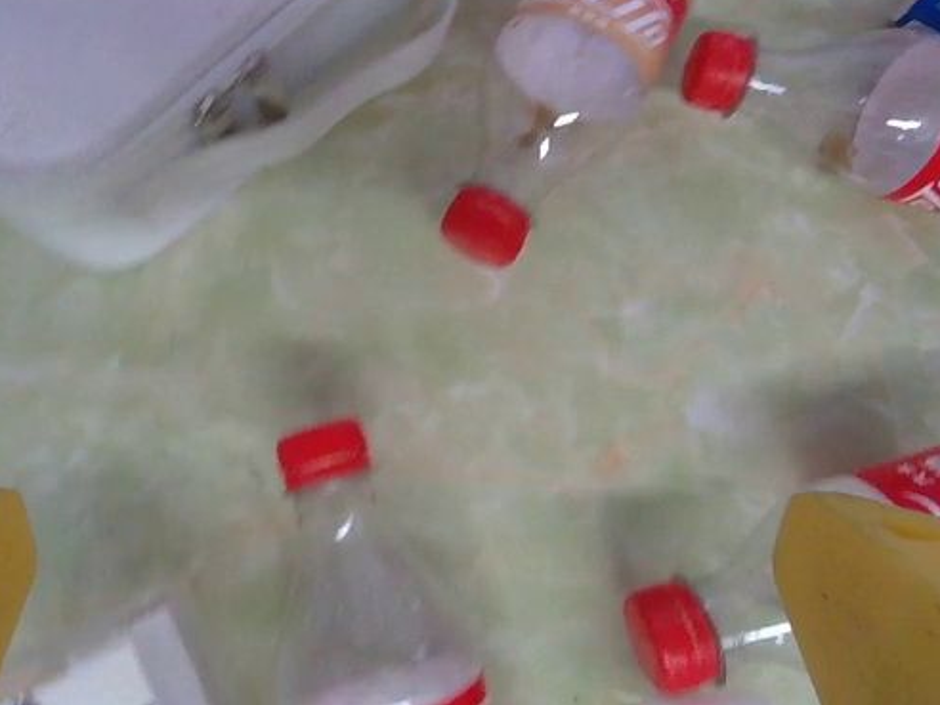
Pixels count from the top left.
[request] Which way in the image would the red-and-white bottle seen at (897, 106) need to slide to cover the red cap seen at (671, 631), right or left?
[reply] left
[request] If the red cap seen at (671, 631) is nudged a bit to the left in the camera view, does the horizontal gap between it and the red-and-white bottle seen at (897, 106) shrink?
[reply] no
